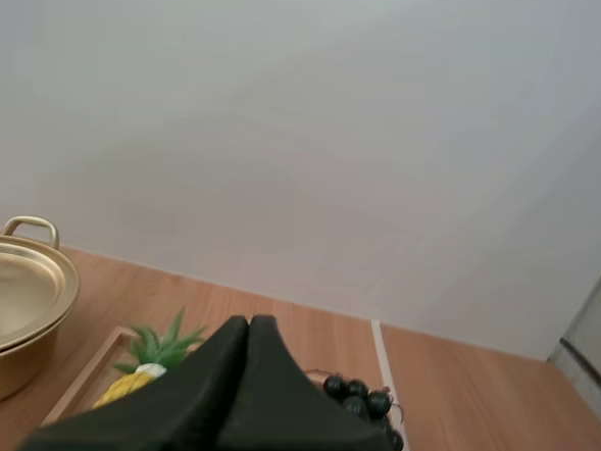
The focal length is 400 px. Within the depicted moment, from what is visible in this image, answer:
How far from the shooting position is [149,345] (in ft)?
1.07

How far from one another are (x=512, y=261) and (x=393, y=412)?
0.829 ft

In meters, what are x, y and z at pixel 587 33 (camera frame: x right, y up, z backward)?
(0.288, 0.193, -0.397)

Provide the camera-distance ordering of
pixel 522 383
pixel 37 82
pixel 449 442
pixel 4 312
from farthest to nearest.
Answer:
pixel 522 383 → pixel 37 82 → pixel 449 442 → pixel 4 312

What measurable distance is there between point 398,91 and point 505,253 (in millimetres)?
252

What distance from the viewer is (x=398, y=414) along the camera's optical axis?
41.0cm

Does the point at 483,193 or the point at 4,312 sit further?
the point at 483,193

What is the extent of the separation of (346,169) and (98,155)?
29.8 centimetres

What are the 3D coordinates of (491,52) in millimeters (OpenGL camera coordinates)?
(197, 179, -407)

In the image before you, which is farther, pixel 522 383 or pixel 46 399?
pixel 522 383

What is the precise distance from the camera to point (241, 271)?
0.53 metres

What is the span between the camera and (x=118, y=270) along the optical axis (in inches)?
19.99

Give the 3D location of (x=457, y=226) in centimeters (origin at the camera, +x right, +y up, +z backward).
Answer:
(19.5, -0.1, -49.2)

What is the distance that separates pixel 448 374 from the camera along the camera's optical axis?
0.49 meters

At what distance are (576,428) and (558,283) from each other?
173 mm

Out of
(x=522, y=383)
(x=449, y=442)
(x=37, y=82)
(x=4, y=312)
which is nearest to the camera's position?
(x=4, y=312)

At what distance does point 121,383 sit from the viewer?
0.929 ft

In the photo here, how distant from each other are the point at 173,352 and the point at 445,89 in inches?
14.81

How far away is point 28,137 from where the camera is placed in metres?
0.47

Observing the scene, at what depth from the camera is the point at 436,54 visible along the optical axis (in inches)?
16.12

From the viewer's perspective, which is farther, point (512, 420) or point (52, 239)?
point (512, 420)

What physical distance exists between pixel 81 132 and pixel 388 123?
1.174ft

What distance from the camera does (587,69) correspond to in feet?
1.35
